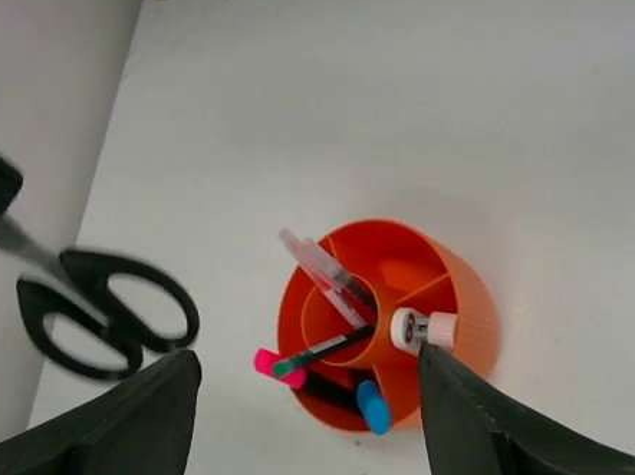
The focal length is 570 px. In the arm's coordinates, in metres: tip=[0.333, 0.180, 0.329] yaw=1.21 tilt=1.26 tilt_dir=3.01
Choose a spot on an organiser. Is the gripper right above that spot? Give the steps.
Organiser: at (397, 260)
Spot straight below the gripper: (579, 422)
Offset right in the image ≈ -0.109 m
Offset up in the image ≈ 0.129 m
Image right, in the arm's axes = (cos(yaw), sin(yaw)) = (cos(1.21), sin(1.21)) = (0.353, 0.936)
Image up, in the arm's axes = (-sin(yaw), cos(yaw)) = (-0.936, 0.353)
Move = offset right · image right + offset up · image up = -0.109 · (0.353, 0.936) + 0.129 · (-0.936, 0.353) = (-0.159, -0.056) m
Goal = tip + move = (0.333, 0.180) + (-0.159, -0.056) = (0.174, 0.124) m
Distance to move = √((-0.159)² + (-0.056)²) = 0.169 m
Lined up (within 0.02 m)? 0.169 ≥ 0.02, so no
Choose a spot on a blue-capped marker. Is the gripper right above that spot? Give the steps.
Blue-capped marker: at (371, 402)
Spot straight below the gripper: (579, 422)
Offset right in the image ≈ -0.095 m
Offset up in the image ≈ 0.011 m
Image right, in the arm's axes = (cos(yaw), sin(yaw)) = (cos(1.21), sin(1.21)) = (0.353, 0.936)
Image up, in the arm's axes = (-sin(yaw), cos(yaw)) = (-0.936, 0.353)
Move = offset right · image right + offset up · image up = -0.095 · (0.353, 0.936) + 0.011 · (-0.936, 0.353) = (-0.044, -0.085) m
Goal = tip + move = (0.333, 0.180) + (-0.044, -0.085) = (0.289, 0.095) m
Distance to move = √((-0.044)² + (-0.085)²) = 0.096 m
Lined up (within 0.02 m)? 0.096 ≥ 0.02, so no
